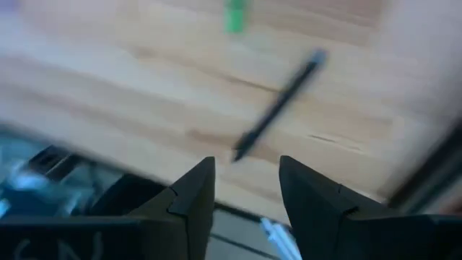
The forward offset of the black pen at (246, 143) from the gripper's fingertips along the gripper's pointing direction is 13.0 cm.
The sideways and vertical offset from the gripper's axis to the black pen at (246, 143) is 0.7 cm to the right and 4.5 cm down.
